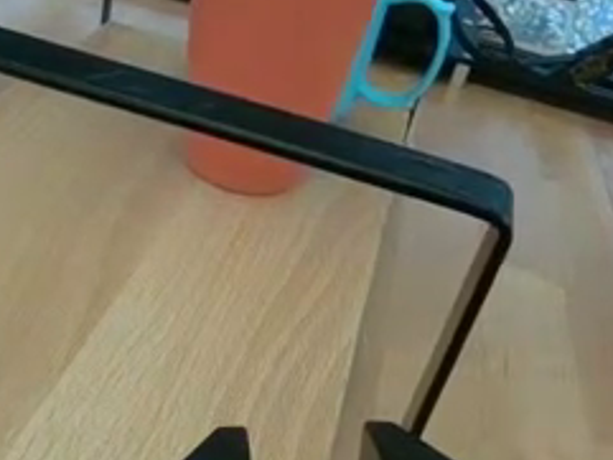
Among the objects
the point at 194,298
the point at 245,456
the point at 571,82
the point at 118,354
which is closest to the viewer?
the point at 245,456

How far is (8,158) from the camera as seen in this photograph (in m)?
0.355

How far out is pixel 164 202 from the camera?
1.179ft

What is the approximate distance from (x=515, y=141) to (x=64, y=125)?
367 mm

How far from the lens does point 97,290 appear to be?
0.291 metres

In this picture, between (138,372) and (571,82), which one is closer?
(138,372)

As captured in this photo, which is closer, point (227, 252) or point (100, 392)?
point (100, 392)

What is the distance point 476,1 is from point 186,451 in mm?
578

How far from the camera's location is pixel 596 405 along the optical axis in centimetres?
37.9

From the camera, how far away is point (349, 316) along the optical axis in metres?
0.321

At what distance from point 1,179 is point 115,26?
319mm

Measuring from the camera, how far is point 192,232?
344 millimetres

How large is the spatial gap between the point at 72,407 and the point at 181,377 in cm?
3.9

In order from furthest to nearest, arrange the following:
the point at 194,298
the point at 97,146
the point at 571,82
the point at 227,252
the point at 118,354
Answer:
the point at 571,82, the point at 97,146, the point at 227,252, the point at 194,298, the point at 118,354

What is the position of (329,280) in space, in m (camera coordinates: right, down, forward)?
(0.008, 0.021, 0.340)

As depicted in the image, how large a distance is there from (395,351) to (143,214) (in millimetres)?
126

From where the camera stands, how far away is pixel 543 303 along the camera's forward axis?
0.447m

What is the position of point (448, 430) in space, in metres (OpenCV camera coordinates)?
(0.057, 0.082, 0.336)

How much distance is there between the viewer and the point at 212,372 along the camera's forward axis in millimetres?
268

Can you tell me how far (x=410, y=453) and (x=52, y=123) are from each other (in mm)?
341

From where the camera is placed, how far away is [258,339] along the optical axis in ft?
0.957

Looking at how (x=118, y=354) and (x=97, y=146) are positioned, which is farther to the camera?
(x=97, y=146)

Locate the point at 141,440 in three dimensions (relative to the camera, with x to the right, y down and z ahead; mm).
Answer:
(-49, 62, 234)
